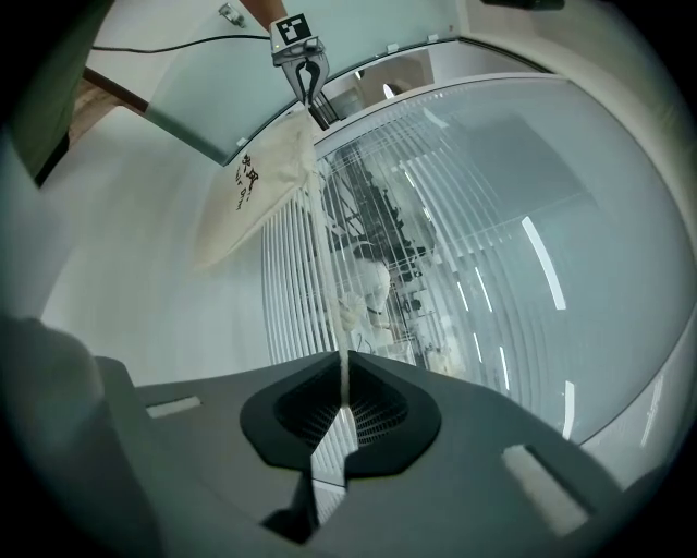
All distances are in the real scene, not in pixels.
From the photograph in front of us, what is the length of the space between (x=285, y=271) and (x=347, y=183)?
1.022 feet

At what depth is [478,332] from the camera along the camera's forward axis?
0.787ft

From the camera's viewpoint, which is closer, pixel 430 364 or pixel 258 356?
pixel 430 364

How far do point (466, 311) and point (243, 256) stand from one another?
1.766 feet

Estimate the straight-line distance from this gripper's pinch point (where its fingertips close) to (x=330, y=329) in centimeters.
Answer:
26.8

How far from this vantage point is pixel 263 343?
1.255 feet

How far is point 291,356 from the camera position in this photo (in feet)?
1.270

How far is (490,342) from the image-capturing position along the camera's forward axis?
0.226 metres

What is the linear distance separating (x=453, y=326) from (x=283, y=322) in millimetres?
401

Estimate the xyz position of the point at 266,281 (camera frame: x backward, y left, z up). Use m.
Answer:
(-0.460, 0.246, -0.020)

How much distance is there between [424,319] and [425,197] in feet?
0.874

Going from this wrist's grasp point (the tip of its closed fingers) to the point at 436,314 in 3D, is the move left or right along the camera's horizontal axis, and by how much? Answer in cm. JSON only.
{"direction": "right", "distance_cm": 16.9}

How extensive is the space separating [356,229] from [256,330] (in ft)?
1.185

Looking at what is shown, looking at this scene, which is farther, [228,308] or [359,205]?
[359,205]

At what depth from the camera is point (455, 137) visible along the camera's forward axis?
0.319m

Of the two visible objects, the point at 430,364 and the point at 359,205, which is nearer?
the point at 430,364

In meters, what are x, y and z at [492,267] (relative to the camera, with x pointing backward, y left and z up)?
(-0.251, -0.269, 0.014)

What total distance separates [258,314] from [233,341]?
0.330 feet

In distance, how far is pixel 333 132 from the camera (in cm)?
48.8

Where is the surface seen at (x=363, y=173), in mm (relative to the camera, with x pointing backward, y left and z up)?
(-423, -40, 287)

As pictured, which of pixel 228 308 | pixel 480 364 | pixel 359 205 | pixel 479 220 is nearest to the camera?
pixel 480 364

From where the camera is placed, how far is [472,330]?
0.807 ft

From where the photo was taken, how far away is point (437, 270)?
0.974ft

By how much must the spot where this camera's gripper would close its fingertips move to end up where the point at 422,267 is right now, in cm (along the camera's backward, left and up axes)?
(-20.5, -15.2, 6.8)

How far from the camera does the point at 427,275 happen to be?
0.996 feet

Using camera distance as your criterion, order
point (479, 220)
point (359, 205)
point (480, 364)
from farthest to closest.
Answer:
point (359, 205)
point (479, 220)
point (480, 364)

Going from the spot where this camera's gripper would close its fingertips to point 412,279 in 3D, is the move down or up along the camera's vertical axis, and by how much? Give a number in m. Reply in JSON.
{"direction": "up", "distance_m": 0.044}
